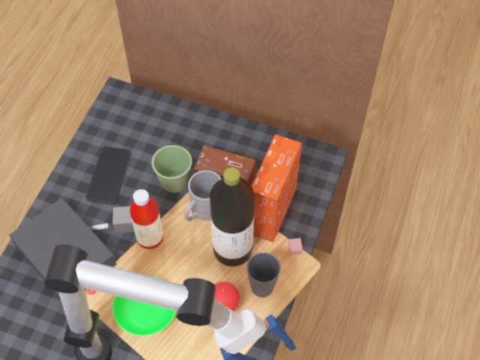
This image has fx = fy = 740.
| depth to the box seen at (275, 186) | 1.50 m. |
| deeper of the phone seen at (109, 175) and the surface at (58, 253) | The phone seen at (109, 175). |
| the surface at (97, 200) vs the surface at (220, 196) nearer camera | The surface at (220, 196). |
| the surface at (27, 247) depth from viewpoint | 1.59 m. |
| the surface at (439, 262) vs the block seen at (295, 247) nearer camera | The block seen at (295, 247). |
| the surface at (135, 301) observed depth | 1.57 m. |
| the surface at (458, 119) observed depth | 2.80 m. |
